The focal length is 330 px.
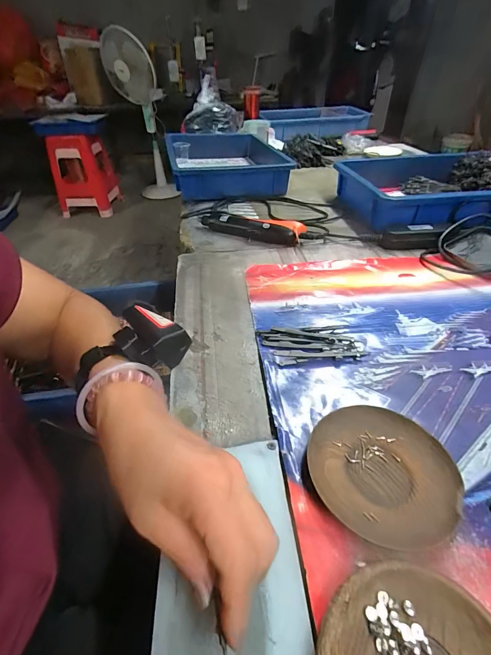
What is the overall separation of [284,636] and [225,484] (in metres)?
0.102

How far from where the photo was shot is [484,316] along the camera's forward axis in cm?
44.1

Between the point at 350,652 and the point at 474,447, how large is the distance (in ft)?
0.646

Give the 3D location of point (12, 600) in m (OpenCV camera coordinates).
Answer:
(-0.184, 0.216, 0.264)

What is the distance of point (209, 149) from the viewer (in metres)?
1.121

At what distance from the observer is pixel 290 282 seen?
52.0 cm

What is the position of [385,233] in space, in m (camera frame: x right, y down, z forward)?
(0.248, -0.166, 0.592)

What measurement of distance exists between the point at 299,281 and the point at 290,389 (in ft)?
0.730

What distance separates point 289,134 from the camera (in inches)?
54.28

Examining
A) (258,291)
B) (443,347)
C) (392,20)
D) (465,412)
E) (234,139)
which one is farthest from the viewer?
(392,20)

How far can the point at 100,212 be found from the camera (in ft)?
8.567

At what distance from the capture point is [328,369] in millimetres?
371

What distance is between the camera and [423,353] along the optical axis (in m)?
0.389

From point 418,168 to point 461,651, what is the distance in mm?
870

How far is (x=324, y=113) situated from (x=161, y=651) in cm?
164.0

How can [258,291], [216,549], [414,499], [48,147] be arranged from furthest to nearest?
[48,147], [258,291], [414,499], [216,549]

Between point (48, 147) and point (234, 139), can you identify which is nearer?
point (234, 139)

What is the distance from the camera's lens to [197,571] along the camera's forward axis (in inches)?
7.37

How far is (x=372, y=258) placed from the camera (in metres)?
0.572

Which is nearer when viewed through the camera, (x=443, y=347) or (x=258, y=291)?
(x=443, y=347)

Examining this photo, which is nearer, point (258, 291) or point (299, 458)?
point (299, 458)

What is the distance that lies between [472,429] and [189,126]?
1379 mm

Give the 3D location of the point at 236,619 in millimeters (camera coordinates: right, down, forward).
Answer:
(-5, 147, 169)
